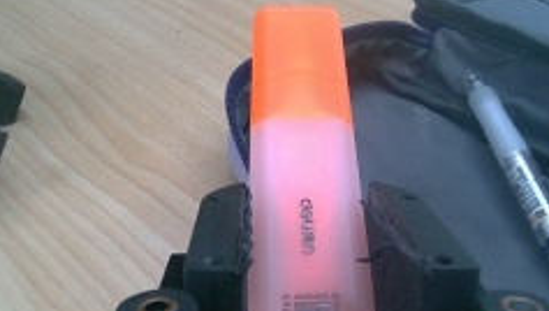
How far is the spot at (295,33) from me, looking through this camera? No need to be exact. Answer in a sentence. The camera is separated from the spot at (295,33) by 13 centimeters.
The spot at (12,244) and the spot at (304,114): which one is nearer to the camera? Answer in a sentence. Of the spot at (12,244) and the spot at (304,114), nearest the camera position is the spot at (304,114).
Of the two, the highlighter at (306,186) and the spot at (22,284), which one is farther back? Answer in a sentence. Of the highlighter at (306,186) and the spot at (22,284), the more remote from the camera is the spot at (22,284).
